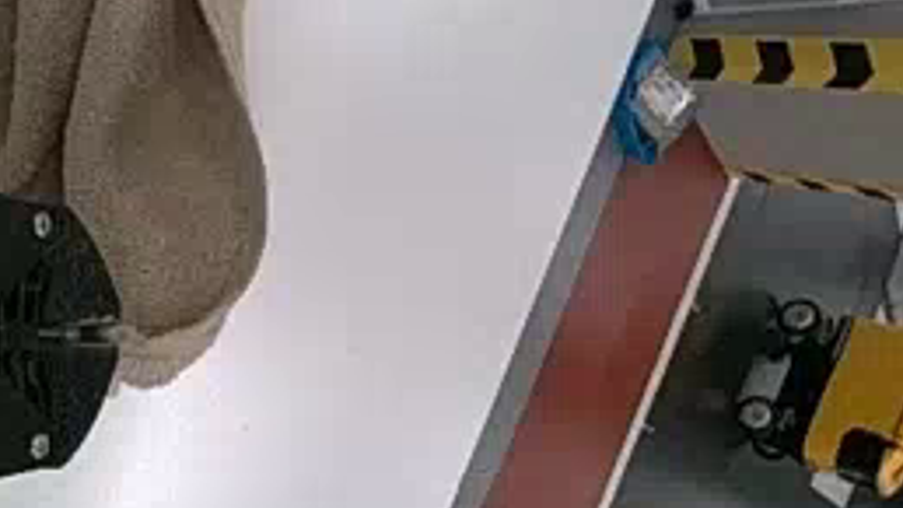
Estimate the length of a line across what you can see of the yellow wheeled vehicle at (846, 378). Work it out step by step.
Actual size: about 74.7 cm
Opposite edges: (816, 468), (867, 319)
Size in pixels = sqrt((867 - 816)^2 + (468 - 319)^2) = 157 px
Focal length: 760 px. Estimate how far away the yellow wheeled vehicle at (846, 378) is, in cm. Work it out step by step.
Depth = focal length * actual size / size in pixels = 760 * 74.7 / 157 = 361.6 cm
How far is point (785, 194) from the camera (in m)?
3.473
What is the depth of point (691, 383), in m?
3.255
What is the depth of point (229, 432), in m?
0.396
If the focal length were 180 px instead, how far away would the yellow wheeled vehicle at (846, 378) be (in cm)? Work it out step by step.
Depth = focal length * actual size / size in pixels = 180 * 74.7 / 157 = 85.6 cm
